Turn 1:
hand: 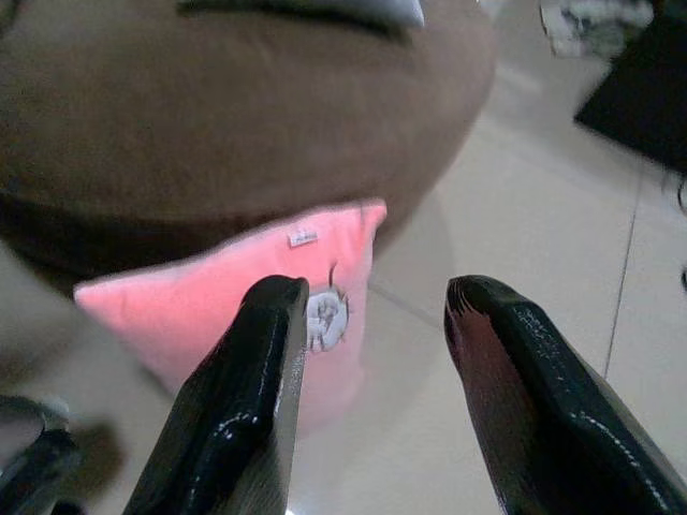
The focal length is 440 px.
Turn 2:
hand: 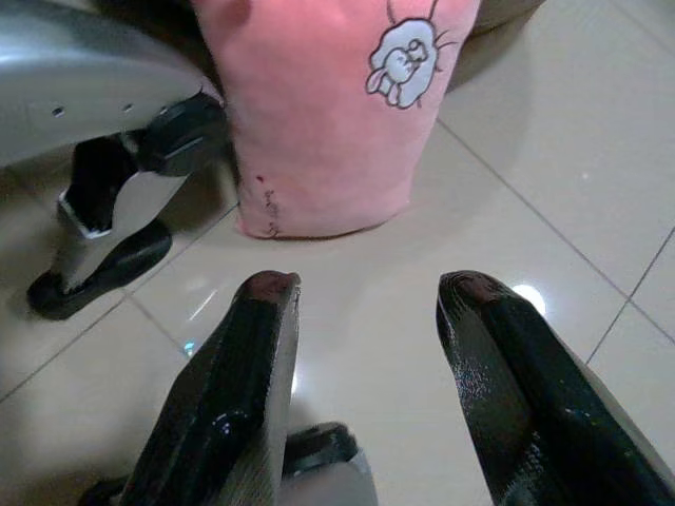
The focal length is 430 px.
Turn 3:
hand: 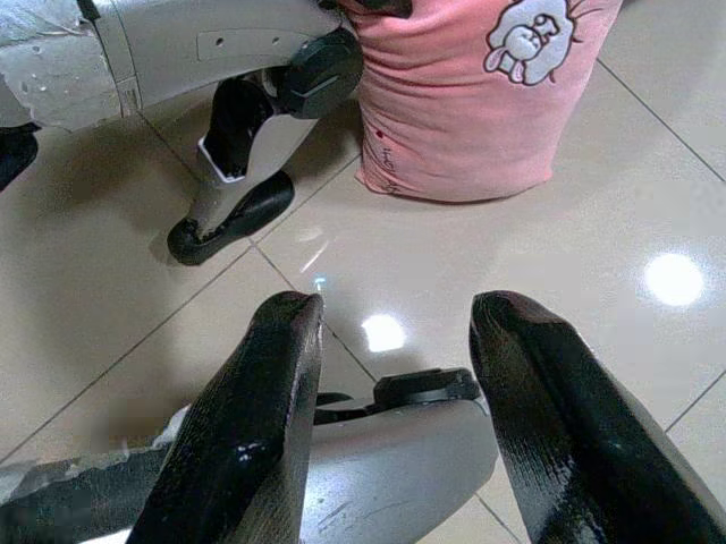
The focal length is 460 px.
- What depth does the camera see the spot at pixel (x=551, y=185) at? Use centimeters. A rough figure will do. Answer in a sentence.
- The spot at pixel (x=551, y=185) sits about 65 centimeters away.
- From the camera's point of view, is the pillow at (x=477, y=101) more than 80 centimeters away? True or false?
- false
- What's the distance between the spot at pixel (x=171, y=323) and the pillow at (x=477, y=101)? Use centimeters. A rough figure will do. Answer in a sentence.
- It's about 47 centimeters.
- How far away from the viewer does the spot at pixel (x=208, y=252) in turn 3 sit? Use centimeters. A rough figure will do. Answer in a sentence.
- It's 62 centimeters away.
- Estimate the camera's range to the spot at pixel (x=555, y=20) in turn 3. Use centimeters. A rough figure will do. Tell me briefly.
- Close to 37 centimeters.
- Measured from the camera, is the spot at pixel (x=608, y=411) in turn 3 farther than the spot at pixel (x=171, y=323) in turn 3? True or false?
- false
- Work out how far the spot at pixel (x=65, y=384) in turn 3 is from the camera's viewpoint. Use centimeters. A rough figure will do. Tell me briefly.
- 61 centimeters or so.
